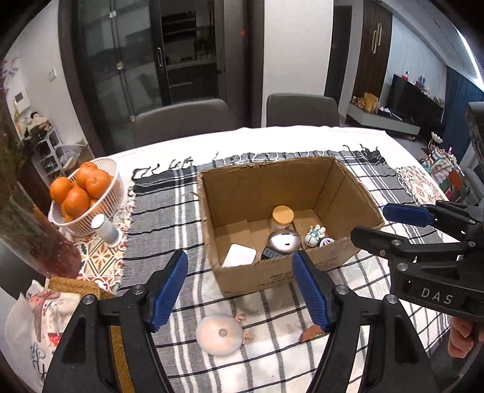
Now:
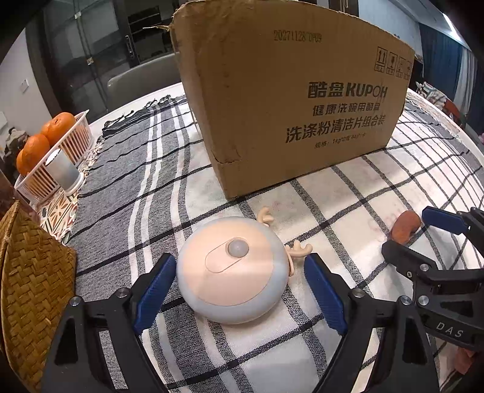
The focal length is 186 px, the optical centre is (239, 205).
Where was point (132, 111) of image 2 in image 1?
[158, 165]
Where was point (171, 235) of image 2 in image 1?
[192, 309]
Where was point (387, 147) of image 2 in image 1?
[342, 265]
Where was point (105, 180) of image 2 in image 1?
[144, 251]
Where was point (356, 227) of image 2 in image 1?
[286, 324]
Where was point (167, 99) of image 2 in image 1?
[190, 165]
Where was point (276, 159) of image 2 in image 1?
[251, 289]
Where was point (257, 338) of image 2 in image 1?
[226, 360]
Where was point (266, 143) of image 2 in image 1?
[246, 288]
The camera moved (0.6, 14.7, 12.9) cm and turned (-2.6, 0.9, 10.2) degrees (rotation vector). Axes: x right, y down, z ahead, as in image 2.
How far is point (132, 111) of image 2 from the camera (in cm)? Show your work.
In image 1: (158, 165)
Lens distortion: too large to triangulate
Estimated depth ≈ 37.8 cm
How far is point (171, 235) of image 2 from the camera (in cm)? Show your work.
In image 1: (192, 309)
Lens distortion: too large to triangulate
Estimated depth ≈ 14.8 cm
